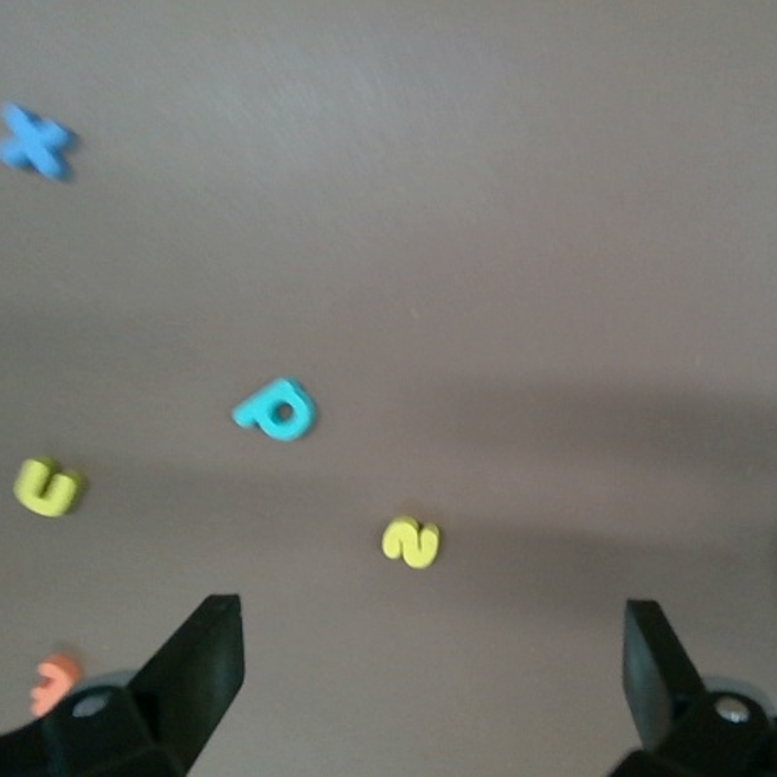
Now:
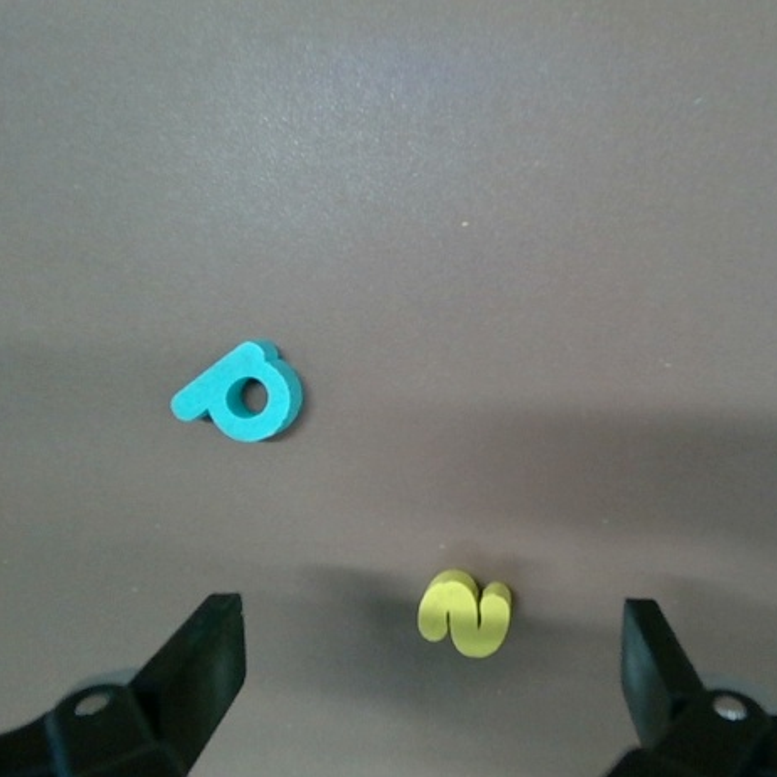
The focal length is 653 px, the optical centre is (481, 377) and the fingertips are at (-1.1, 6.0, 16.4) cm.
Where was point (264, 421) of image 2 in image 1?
[292, 427]
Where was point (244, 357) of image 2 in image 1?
[278, 388]
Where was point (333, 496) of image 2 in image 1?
[333, 472]
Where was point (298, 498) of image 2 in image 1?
[311, 473]
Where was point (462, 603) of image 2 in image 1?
[409, 536]
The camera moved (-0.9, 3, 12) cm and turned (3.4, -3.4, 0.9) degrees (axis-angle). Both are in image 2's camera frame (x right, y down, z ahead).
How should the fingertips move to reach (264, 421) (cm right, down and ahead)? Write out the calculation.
Same point in image 1: (292, 427)
Lens distortion: small
Corrected for the turn = (292, 427) rotated by (-3.4, 3.4, -0.9) degrees = (333, 468)
Parallax in x = 333 - 264 = 69 px
Pixels from centre = 333 - 481 = -148 px
Depth = (focal length · move right - pixels from centre · move ahead) / parallax = (653 · (-0.9) - (-148) · 12) / 69 = (-587.7 - (-1776)) / 69 = 1188.3 / 69 = 17.2 cm
Right of the camera = (x - centre x) · depth / focal length = (264 - 481) · 17.2 / 653 = -5.7 cm
Down from the camera = (y - centre y) · depth / focal length = (421 - 377) · 17.2 / 653 = 1.2 cm
From the fingertips = (right, down, depth) - fingertips = (-5.7, 1.2, 17.2) - (-1.1, 6.0, 16.4) = (-4.6, -4.8, 0.8) cm
Between the fingers? no
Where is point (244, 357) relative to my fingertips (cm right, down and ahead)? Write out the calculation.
Same point in image 1: (278, 388)
Lens distortion: small
Corrected for the turn = (278, 388) rotated by (-3.4, 3.4, -0.9) degrees = (320, 429)
Parallax in x = 320 - 244 = 76 px
Pixels from centre = 320 - 481 = -161 px
Depth = (focal length · move right - pixels from centre · move ahead) / parallax = (653 · (-0.9) - (-161) · 12) / 76 = (-587.7 - (-1932)) / 76 = 1344.3 / 76 = 17.7 cm
Right of the camera = (x - centre x) · depth / focal length = (244 - 481) · 17.7 / 653 = -6.4 cm
Down from the camera = (y - centre y) · depth / focal length = (357 - 377) · 17.7 / 653 = -0.5 cm
From the fingertips = (right, down, depth) - fingertips = (-6.4, -0.5, 17.7) - (-1.1, 6.0, 16.4) = (-5.3, -6.5, 1.3) cm
Between the fingers? no
